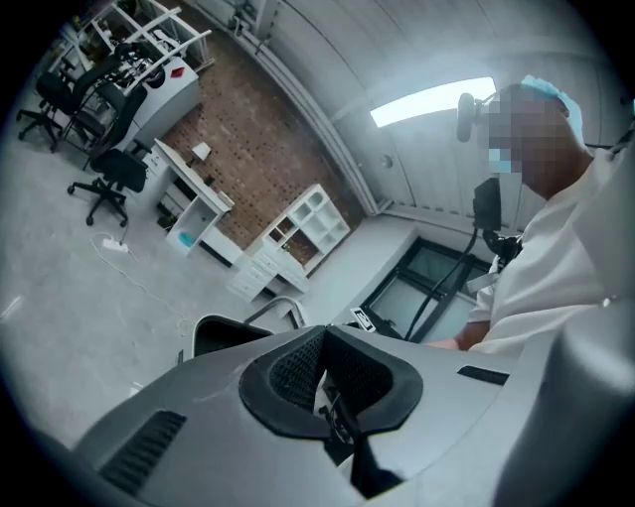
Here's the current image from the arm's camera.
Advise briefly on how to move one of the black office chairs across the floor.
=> Roll it by its backrest
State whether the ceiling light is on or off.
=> Switched on
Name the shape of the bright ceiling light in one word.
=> Rectangular
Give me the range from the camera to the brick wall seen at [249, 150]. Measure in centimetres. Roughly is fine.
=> I'd estimate 179 cm.
